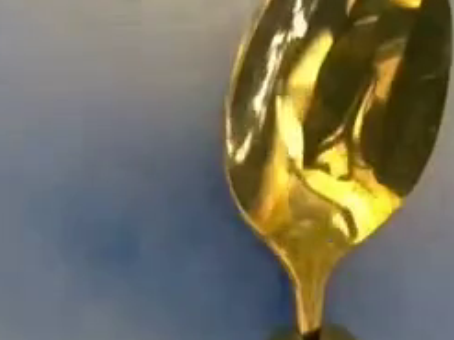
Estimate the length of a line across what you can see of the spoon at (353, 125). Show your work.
Physical size ≈ 3.5 cm
Endpoints: (227, 94), (432, 145)
Size in pixels = √((432 − 227)² + (145 − 94)²) = 211 px
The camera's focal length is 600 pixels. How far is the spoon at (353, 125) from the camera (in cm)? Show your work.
Distance from the camera = focal length × physical size / size in pixels = 600 × 3.5 / 211 = 10.0 cm
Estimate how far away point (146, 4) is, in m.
0.104
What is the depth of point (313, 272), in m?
0.102
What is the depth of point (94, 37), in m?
0.105
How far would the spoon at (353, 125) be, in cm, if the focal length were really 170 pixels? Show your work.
Distance from the camera = focal length × physical size / size in pixels = 170 × 3.5 / 211 = 2.8 cm
